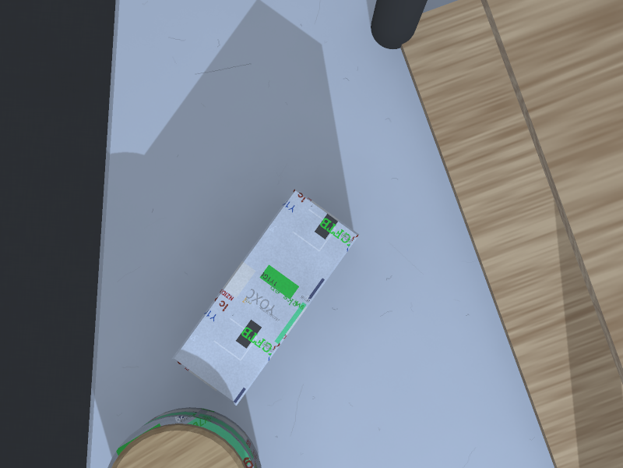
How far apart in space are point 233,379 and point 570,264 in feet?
0.54

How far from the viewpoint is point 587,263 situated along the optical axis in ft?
1.80

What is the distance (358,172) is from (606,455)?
16.7cm

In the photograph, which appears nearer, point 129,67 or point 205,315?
point 205,315

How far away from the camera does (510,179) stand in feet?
2.75

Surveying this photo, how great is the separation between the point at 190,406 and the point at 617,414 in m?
0.19

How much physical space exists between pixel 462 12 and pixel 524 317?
0.455ft

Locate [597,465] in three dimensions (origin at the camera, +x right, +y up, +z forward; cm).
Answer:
(12.7, -10.2, 83.2)

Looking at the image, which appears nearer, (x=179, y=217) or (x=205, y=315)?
(x=205, y=315)

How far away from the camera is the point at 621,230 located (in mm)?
548

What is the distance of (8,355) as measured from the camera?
4.811 feet

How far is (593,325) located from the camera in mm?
835

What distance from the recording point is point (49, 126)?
4.834 feet

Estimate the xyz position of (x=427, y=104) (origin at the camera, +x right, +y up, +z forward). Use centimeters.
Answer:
(5.2, 5.8, 83.8)

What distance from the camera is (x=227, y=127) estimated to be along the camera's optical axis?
2.786ft

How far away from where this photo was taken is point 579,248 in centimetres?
54.8
